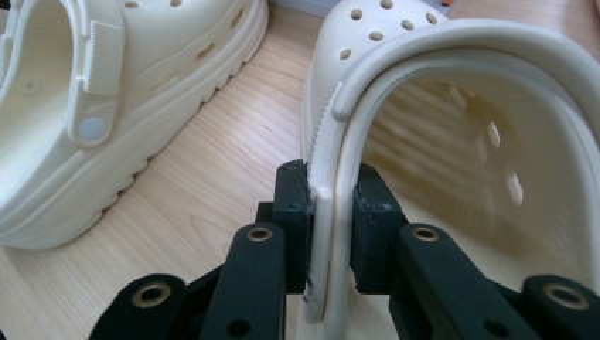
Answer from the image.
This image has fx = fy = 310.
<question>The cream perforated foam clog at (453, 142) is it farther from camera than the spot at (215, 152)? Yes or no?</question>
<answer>no</answer>
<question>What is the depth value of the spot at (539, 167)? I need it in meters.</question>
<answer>0.122 m</answer>
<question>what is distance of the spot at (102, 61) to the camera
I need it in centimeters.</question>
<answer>16.4 cm</answer>
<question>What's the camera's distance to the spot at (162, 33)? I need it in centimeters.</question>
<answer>18.9 cm</answer>
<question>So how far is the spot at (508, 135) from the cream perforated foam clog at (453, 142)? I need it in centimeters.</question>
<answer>3.3 cm</answer>
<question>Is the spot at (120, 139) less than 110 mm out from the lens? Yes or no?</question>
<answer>no</answer>
